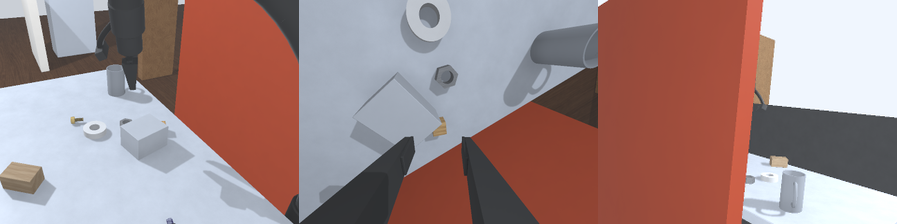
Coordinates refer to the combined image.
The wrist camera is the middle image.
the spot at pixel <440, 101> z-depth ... 28 cm
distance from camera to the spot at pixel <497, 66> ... 29 cm
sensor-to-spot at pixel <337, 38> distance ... 20 cm
